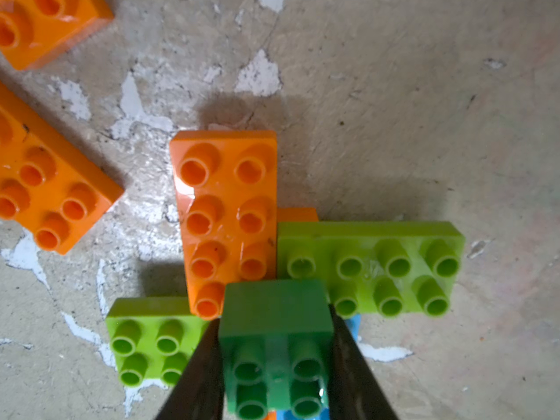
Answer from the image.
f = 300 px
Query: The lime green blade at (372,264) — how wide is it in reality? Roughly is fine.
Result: 0.03 meters.
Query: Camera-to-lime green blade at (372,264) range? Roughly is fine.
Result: 0.10 meters.
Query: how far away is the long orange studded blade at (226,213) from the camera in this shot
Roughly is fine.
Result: 0.10 meters.
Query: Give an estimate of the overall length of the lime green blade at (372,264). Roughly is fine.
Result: 0.06 meters.
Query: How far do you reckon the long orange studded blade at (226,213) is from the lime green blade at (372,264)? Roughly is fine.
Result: 0.05 meters.
